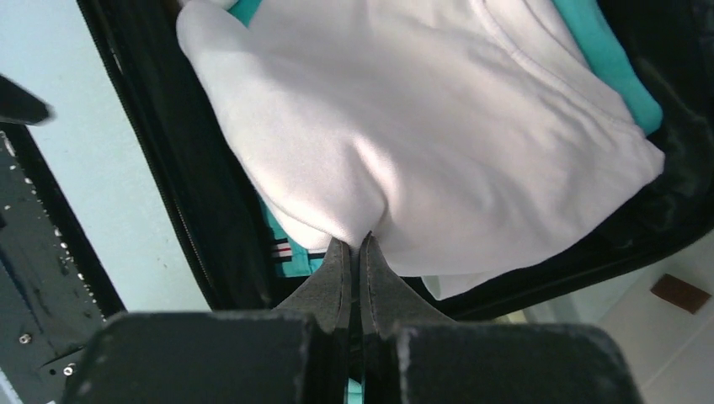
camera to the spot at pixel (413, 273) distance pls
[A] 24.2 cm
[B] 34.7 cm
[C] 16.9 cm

C

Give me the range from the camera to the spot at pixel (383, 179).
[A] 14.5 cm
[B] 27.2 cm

A

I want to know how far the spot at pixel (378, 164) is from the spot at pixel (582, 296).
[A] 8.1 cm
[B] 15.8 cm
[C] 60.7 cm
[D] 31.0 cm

D

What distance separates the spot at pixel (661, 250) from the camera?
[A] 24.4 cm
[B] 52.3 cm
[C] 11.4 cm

A

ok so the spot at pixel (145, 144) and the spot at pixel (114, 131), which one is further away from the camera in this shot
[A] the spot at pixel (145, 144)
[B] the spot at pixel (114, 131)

B

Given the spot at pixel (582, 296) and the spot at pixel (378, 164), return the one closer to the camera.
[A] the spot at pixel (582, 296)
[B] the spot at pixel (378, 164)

B

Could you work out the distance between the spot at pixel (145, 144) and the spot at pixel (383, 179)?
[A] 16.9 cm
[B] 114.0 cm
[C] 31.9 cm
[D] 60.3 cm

A

